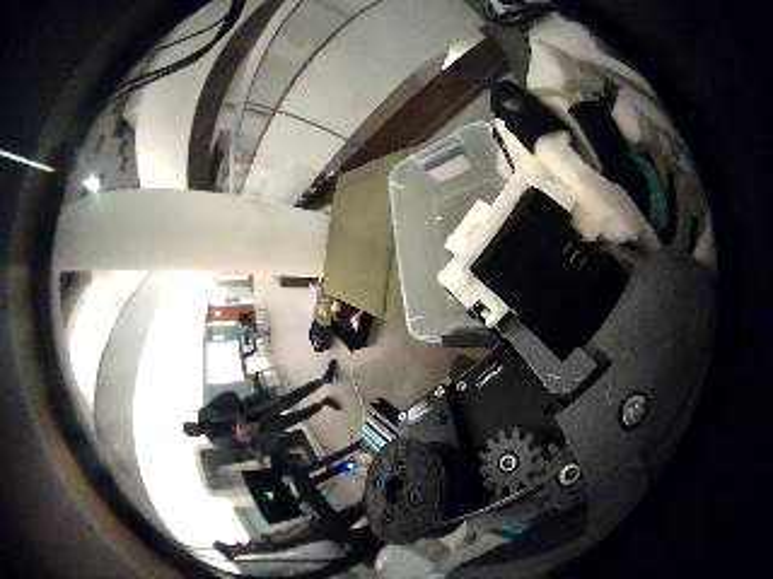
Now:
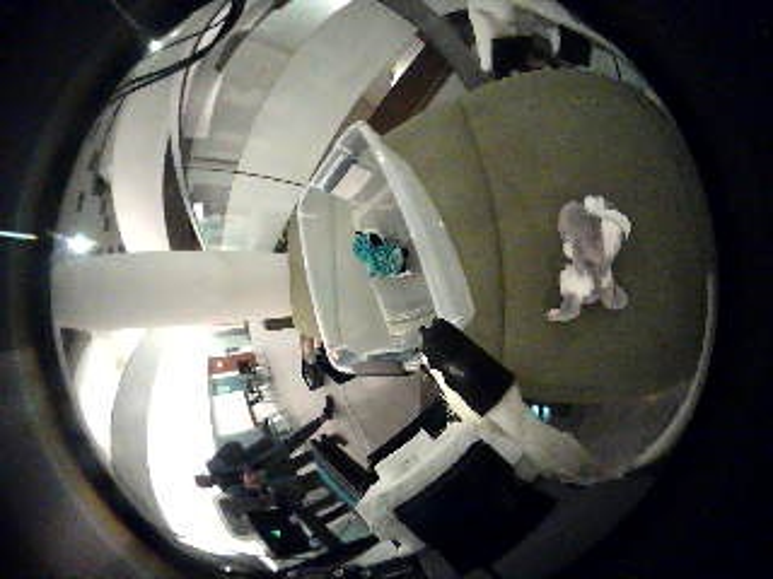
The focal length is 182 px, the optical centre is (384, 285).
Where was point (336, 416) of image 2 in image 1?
[336, 380]
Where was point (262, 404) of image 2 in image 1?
[255, 357]
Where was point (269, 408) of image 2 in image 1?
[262, 363]
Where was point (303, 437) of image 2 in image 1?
[300, 396]
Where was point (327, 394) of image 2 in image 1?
[333, 357]
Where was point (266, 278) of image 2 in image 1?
[301, 235]
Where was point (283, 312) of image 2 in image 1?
[312, 271]
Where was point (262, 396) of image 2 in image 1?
[256, 350]
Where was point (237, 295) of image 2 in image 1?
[269, 247]
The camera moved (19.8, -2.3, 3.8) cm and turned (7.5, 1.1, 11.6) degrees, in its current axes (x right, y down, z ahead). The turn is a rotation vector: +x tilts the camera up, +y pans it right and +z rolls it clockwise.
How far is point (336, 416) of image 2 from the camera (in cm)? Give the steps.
Same point in image 1: (336, 380)
Lens distortion: too large to triangulate
Depth by eye: about 172.2 cm
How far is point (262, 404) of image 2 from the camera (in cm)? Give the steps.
Same point in image 1: (255, 357)
Lens distortion: too large to triangulate
Depth by eye: about 432.0 cm
